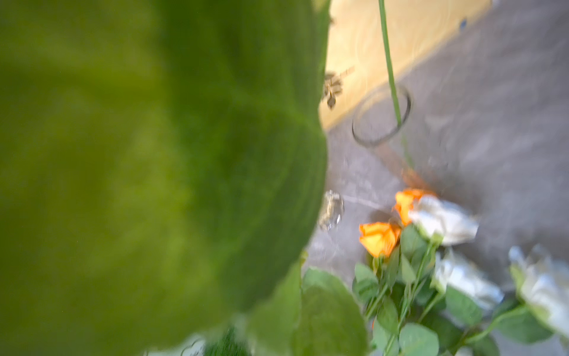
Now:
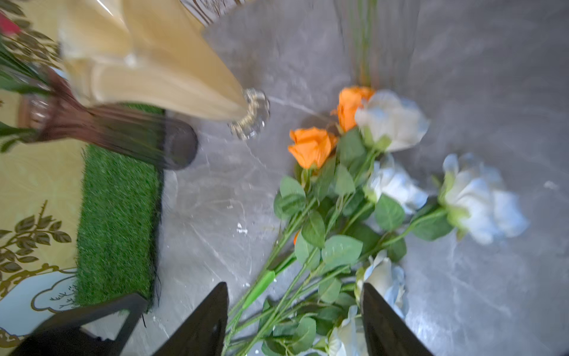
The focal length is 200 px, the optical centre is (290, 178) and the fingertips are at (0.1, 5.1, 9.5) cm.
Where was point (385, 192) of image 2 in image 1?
[451, 283]
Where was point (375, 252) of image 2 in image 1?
[456, 348]
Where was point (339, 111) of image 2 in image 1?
[397, 209]
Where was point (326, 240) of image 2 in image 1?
[402, 327]
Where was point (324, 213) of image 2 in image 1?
[398, 300]
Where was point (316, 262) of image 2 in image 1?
[396, 351]
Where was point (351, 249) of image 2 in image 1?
[428, 342]
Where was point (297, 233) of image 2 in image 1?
[373, 318]
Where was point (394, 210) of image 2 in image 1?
[467, 303]
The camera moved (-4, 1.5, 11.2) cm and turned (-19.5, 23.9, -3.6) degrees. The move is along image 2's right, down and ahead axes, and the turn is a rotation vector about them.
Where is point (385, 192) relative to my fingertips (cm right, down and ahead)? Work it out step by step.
Same point in image 1: (451, 283)
Lens distortion: small
With the camera's turn undone = (451, 283) rotated by (19.5, -23.9, 3.6) degrees = (332, 200)
Disparity in x = 332 - 385 = -53 px
Pixels from centre = 332 - 290 = 42 px
Depth = (focal length * move right - pixels from centre * move ahead) / disparity = (200 * (-4) - 42 * 11.2) / (-53) = (-800 - 470.4) / (-53) = -1270.4 / (-53) = 24.0 cm
Right of the camera = (x - centre x) * depth / focal length = (385 - 290) * 24.0 / 200 = 11.4 cm
Down from the camera = (y - centre y) * depth / focal length = (192 - 178) * 24.0 / 200 = 1.7 cm
Offset = (right, down, depth) - fingertips = (11.4, 1.7, 24.0) - (0.1, 5.1, 9.5) = (11.3, -3.4, 14.5) cm
Is that point where the fingertips would close? no
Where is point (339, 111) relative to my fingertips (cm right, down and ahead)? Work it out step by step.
Same point in image 1: (397, 209)
Lens distortion: small
With the camera's turn undone = (397, 209) rotated by (19.5, -23.9, 3.6) degrees = (305, 143)
Disparity in x = 305 - 339 = -34 px
Pixels from centre = 305 - 290 = 15 px
Depth = (focal length * move right - pixels from centre * move ahead) / disparity = (200 * (-4) - 15 * 11.2) / (-34) = (-800 - 168) / (-34) = -968 / (-34) = 28.5 cm
Right of the camera ≈ 7.0 cm
Down from the camera ≈ -8.9 cm
Offset = (right, down, depth) - fingertips = (7.0, -8.9, 28.5) - (0.1, 5.1, 9.5) = (6.9, -14.0, 19.0) cm
Is that point where the fingertips would close? no
